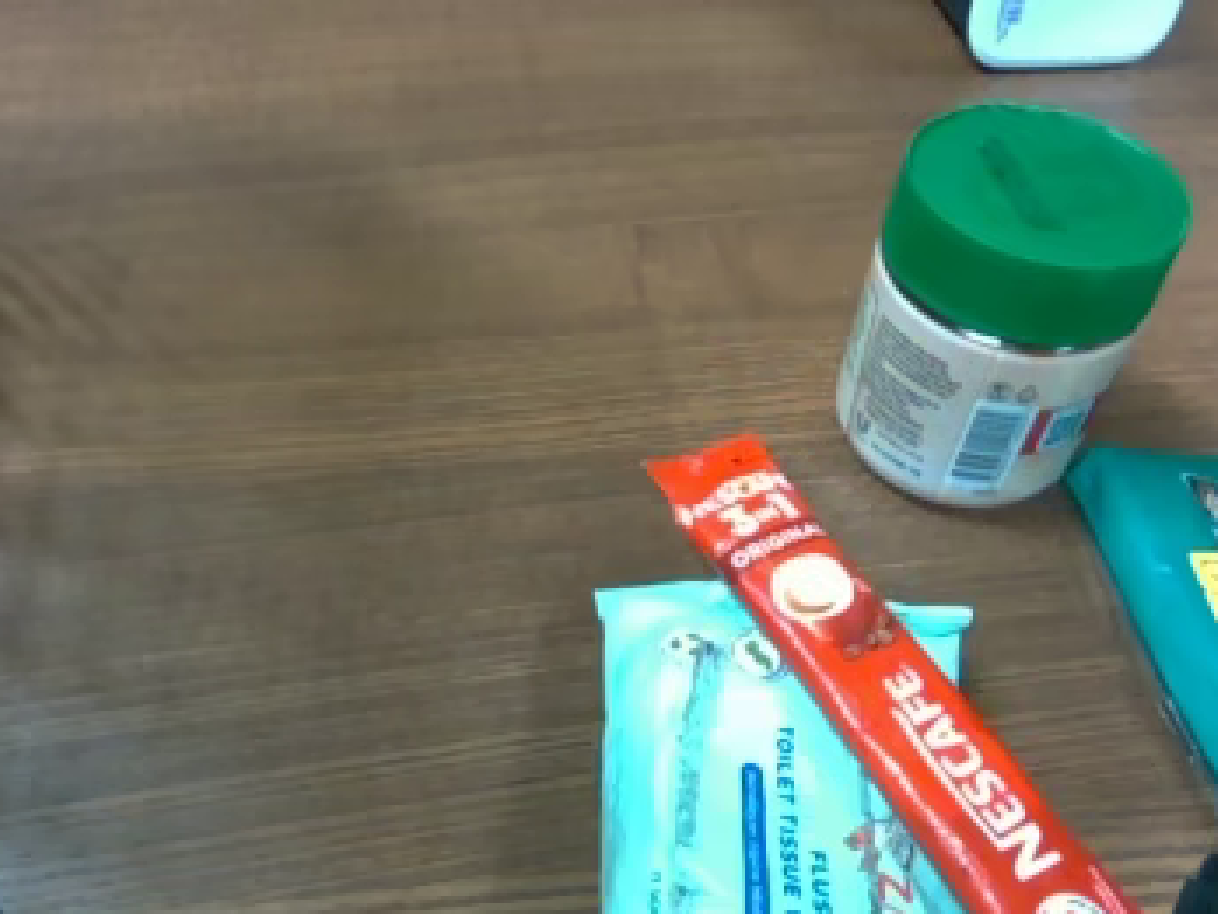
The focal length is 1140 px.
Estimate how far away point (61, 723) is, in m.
0.258
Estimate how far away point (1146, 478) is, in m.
0.296
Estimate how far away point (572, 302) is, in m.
0.355
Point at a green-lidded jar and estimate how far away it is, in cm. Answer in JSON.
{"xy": [1037, 208], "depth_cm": 25.4}
